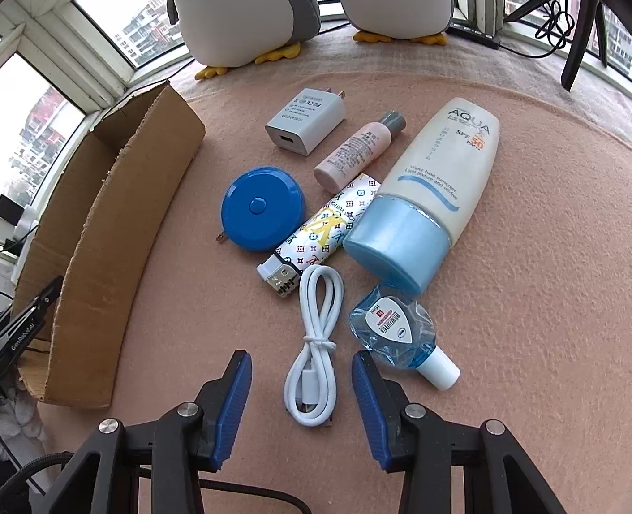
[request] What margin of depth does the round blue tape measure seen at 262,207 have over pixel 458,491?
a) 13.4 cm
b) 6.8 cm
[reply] b
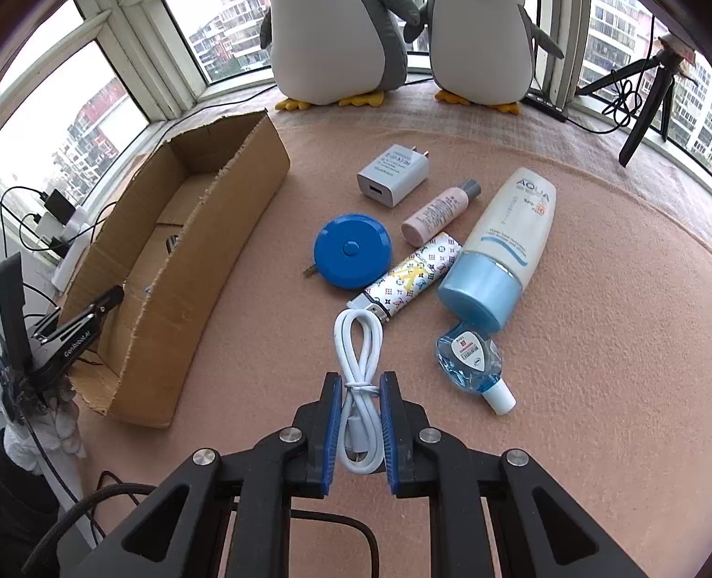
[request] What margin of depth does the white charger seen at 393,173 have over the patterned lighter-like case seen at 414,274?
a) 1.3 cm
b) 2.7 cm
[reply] b
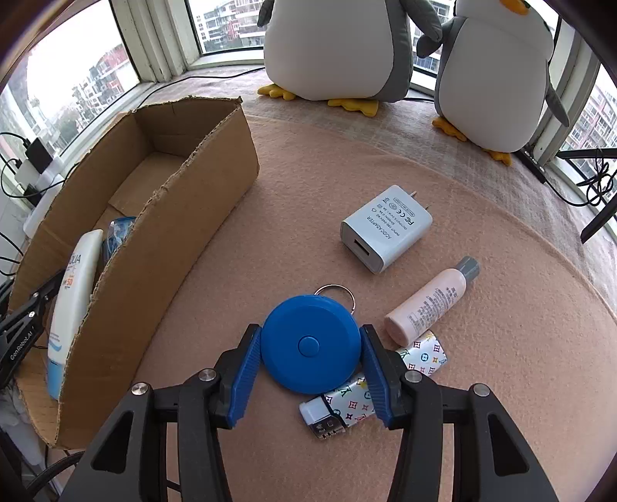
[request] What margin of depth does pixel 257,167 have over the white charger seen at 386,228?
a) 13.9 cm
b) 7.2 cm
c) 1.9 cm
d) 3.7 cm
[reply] d
